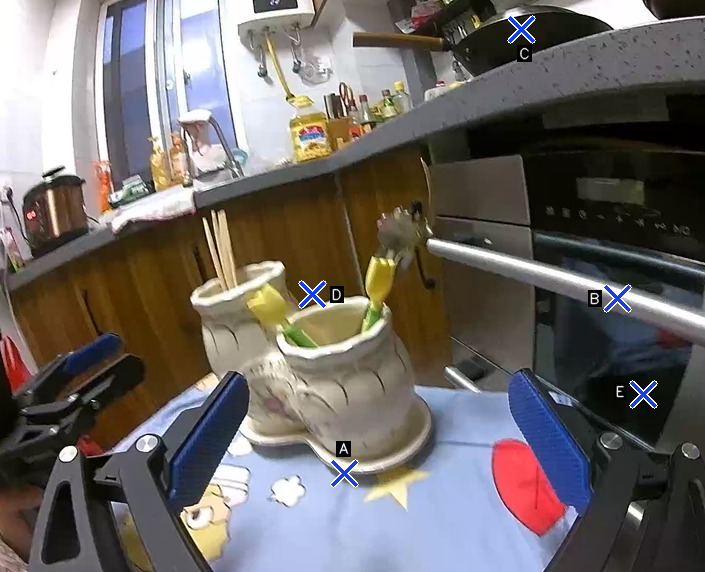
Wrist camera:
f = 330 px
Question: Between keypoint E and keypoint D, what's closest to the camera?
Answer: Keypoint E

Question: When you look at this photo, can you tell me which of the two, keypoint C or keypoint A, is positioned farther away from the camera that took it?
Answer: Keypoint C

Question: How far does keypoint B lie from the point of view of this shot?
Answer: Around 17.3 centimetres

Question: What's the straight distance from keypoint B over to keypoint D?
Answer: Around 84.5 centimetres

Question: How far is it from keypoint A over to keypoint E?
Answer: Around 31.8 centimetres

